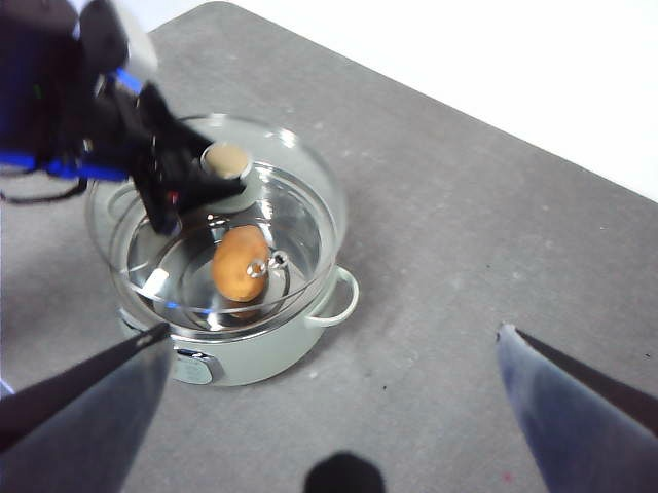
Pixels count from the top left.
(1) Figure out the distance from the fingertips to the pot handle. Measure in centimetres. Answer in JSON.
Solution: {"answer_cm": 36}
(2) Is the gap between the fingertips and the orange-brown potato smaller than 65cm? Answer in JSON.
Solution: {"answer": true}
